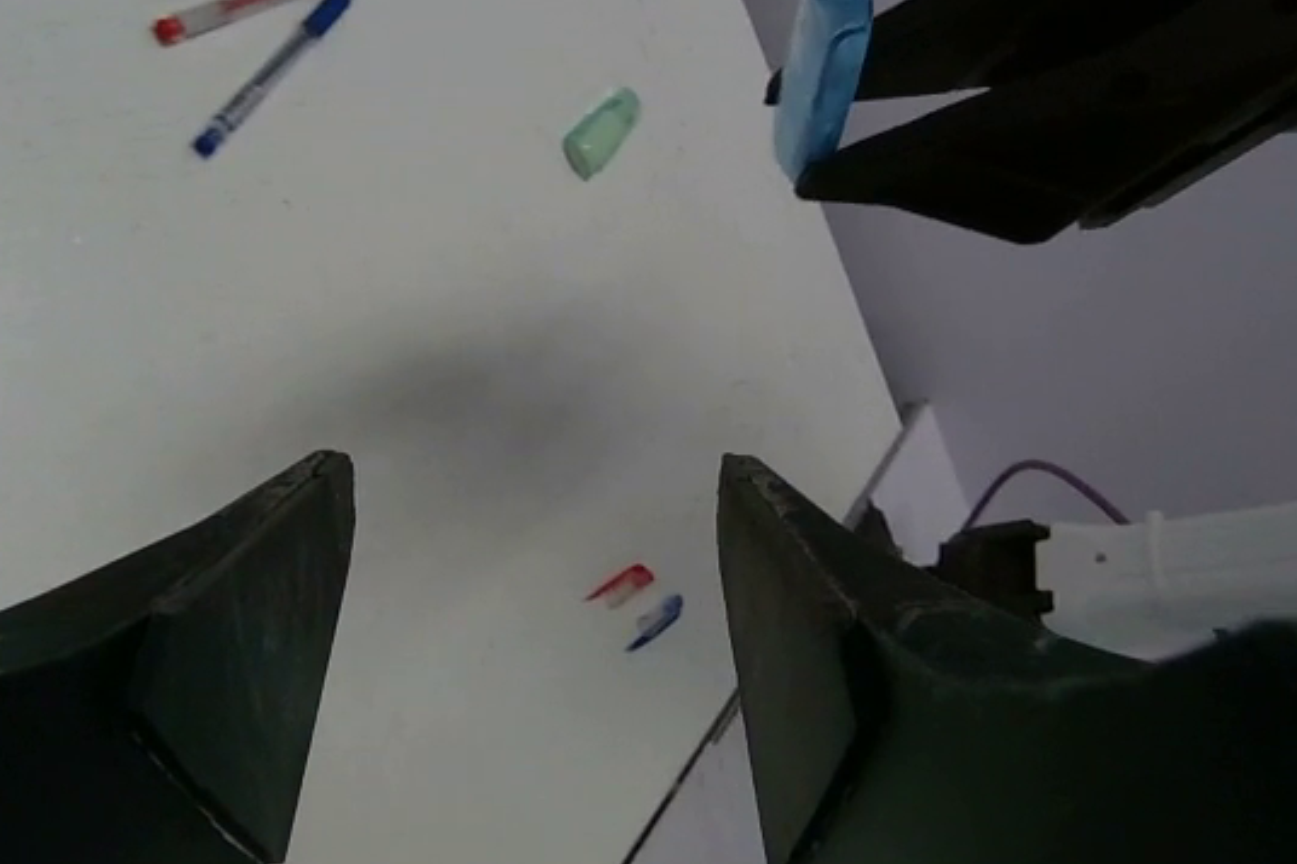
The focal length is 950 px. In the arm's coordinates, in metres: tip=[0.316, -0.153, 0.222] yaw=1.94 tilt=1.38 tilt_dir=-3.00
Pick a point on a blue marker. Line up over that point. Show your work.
Blue marker: pixel (337, 1)
Where the gripper would land: (11, 599)
Offset right in the image ≈ 0.075 m
Offset up in the image ≈ 0.270 m
Image right, in the arm's axes = (cos(yaw), sin(yaw)) = (cos(1.94), sin(1.94)) = (-0.361, 0.933)
Image up, in the arm's axes = (-sin(yaw), cos(yaw)) = (-0.933, -0.361)
Move = offset right * image right + offset up * image up = 0.075 * (-0.361, 0.933) + 0.270 * (-0.933, -0.361) = (-0.279, -0.027) m
Target = tip + move = (0.316, -0.153) + (-0.279, -0.027) = (0.037, -0.180) m
Distance to move = sqrt((-0.279)^2 + (-0.027)^2) = 0.280 m
Lined up before moving (within 0.02 m)? 0.280 >= 0.02, so no
